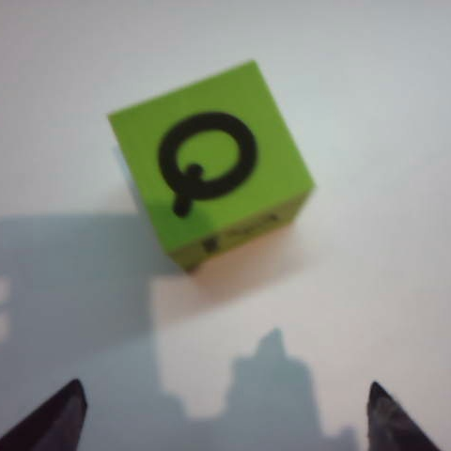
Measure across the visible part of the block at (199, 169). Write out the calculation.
Physical span ≈ 5.1 cm
Edge pixels: (140, 195), (289, 130)
Apparent span = √((289 - 140)² + (195 - 130)²) = 163 px
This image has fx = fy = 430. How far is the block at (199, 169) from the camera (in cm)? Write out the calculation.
Distance from the camera = focal length · physical span / apparent span = 430 · 5.1 / 163 = 13.5 cm
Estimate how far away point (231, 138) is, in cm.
13.6
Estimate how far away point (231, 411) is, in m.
0.17
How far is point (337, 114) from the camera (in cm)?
19.5
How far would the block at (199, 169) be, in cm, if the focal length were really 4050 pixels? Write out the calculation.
Distance from the camera = focal length · physical span / apparent span = 4050 · 5.1 / 163 = 126.7 cm
